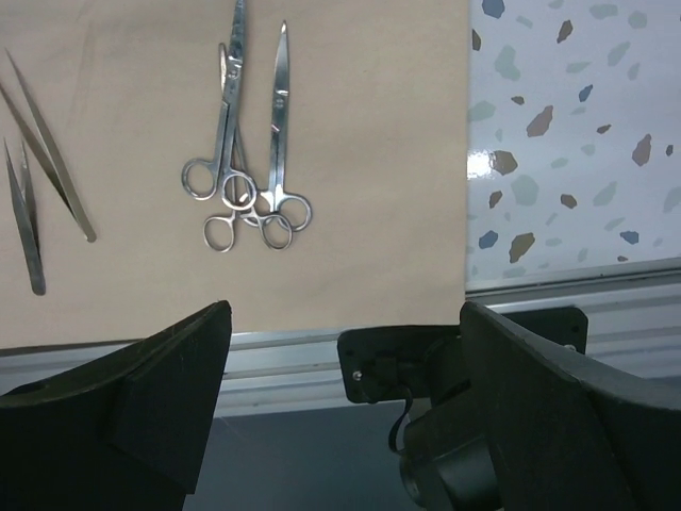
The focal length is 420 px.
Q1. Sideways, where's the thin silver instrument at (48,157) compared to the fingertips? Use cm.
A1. left 21.3 centimeters

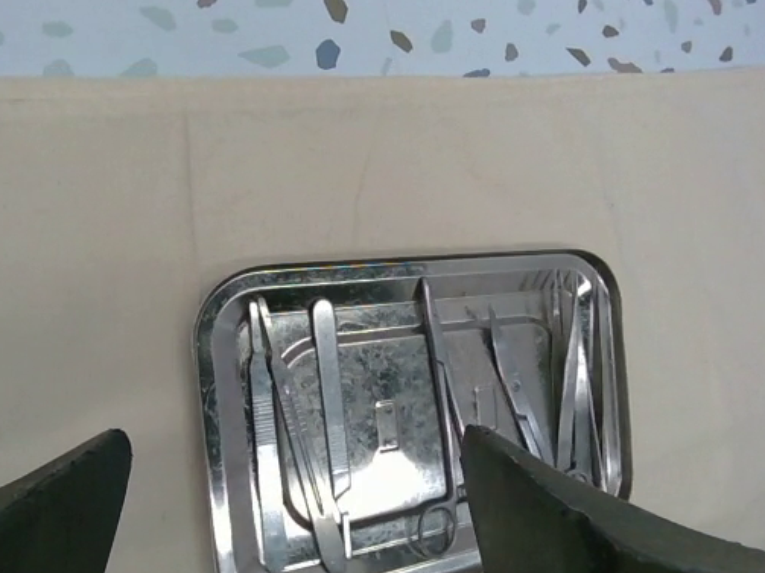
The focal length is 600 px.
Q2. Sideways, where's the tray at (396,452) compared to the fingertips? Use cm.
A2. right 4.2 centimeters

